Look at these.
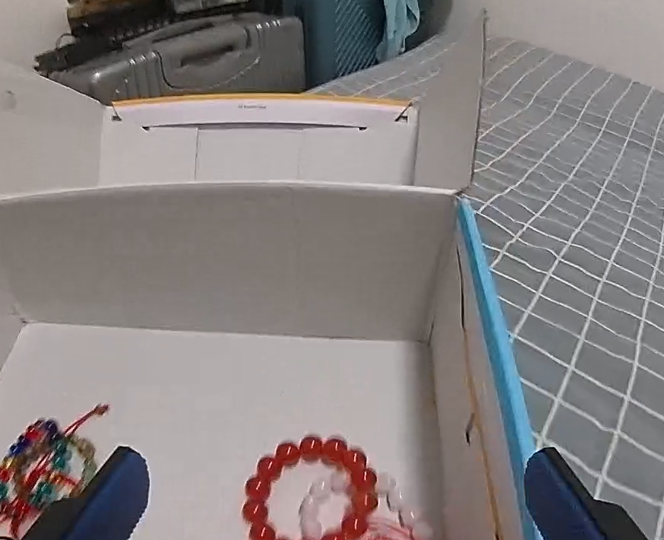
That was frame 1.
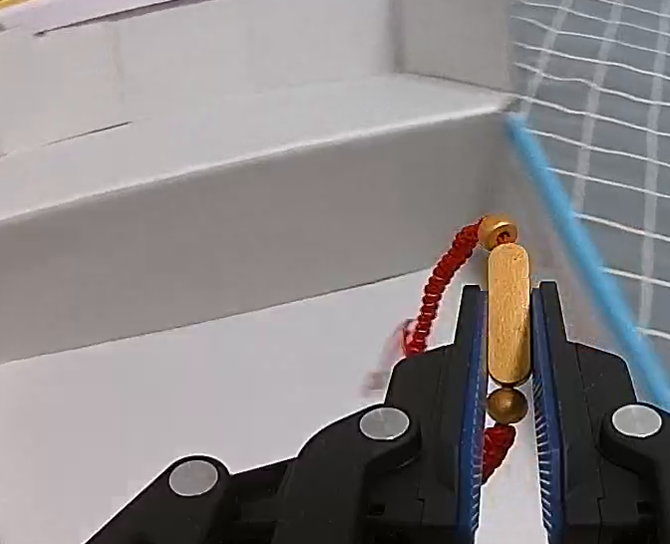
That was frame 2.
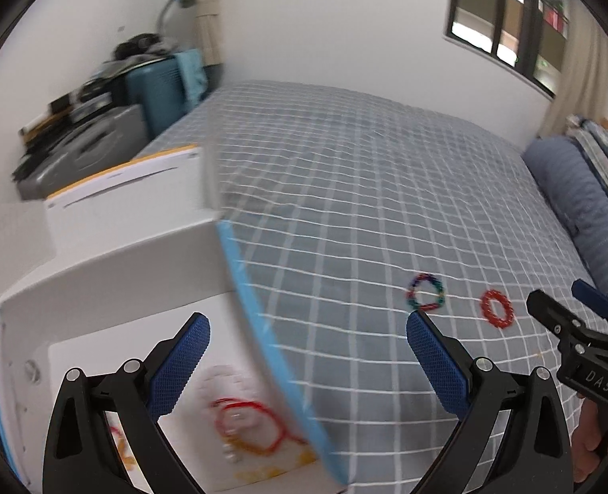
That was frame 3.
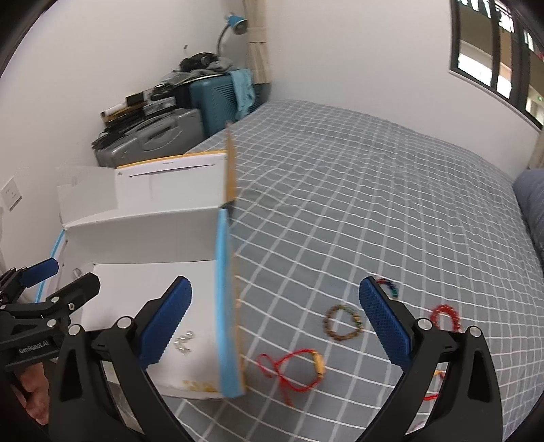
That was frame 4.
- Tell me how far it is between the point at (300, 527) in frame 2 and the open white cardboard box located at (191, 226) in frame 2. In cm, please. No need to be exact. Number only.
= 23
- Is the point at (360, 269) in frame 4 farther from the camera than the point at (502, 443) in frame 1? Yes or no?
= Yes.
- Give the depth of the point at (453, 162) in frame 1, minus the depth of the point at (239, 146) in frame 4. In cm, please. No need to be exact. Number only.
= -44
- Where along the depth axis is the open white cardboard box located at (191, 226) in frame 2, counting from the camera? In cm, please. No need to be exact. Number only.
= 28
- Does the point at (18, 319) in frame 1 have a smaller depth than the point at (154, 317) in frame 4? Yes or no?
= No.
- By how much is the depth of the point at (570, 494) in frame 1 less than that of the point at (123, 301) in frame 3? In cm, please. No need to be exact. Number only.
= 14
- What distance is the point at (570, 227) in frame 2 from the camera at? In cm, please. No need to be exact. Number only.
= 22
